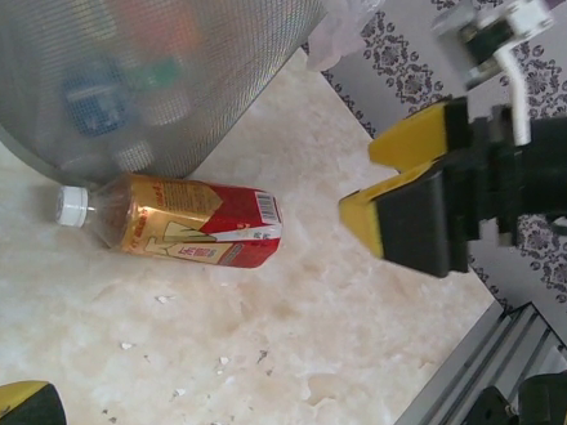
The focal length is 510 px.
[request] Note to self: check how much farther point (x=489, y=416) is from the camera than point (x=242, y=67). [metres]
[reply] 0.179 m
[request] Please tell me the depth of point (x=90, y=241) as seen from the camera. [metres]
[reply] 0.424 m
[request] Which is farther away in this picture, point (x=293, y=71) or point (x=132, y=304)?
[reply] Point (x=293, y=71)
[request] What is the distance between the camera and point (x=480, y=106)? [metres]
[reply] 0.718 m
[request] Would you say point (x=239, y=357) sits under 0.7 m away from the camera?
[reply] Yes
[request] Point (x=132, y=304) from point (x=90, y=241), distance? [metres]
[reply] 0.064 m
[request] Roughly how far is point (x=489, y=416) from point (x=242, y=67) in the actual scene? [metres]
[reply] 0.454 m
